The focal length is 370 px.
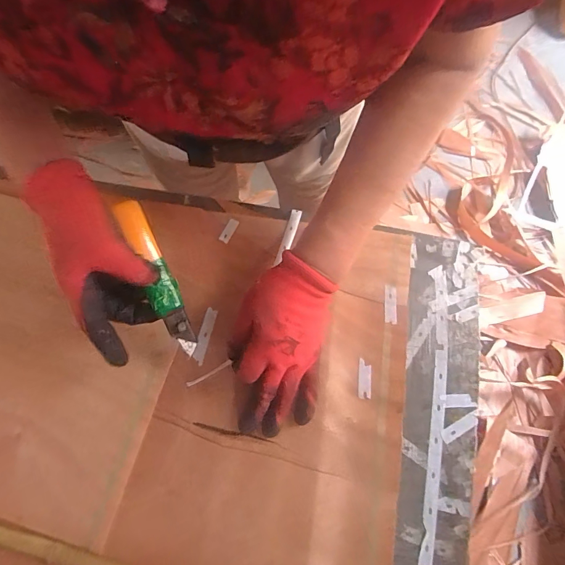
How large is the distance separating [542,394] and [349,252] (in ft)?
3.45

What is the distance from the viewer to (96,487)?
0.37 meters

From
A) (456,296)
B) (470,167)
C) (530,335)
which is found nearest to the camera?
(456,296)

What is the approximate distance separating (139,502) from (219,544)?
0.09m

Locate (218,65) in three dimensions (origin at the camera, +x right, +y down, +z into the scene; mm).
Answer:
(-39, -133, 224)

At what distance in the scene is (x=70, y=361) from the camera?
411 millimetres

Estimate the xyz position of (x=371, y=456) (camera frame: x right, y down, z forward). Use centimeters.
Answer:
(9.1, 17.6, 37.2)

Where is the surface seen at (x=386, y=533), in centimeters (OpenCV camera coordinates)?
(10.2, 24.6, 35.9)

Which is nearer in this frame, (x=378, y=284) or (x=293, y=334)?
(x=293, y=334)

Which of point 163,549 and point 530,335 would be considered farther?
point 530,335

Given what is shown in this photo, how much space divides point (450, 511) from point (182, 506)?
0.880ft

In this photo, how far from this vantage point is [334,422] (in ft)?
1.26

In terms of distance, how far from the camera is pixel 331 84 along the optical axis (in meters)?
0.25

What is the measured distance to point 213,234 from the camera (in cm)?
46.9

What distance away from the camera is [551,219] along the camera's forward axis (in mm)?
1196

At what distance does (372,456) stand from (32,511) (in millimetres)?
344

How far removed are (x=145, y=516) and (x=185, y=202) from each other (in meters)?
0.36

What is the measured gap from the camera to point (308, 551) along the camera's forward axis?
35.5cm

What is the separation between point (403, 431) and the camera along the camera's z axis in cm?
38.5

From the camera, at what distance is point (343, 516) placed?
36.1 cm

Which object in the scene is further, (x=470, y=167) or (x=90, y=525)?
(x=470, y=167)

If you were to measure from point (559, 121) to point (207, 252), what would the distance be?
4.906ft

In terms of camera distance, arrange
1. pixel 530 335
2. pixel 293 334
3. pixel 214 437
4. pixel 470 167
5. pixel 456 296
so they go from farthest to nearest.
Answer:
1. pixel 470 167
2. pixel 530 335
3. pixel 456 296
4. pixel 214 437
5. pixel 293 334
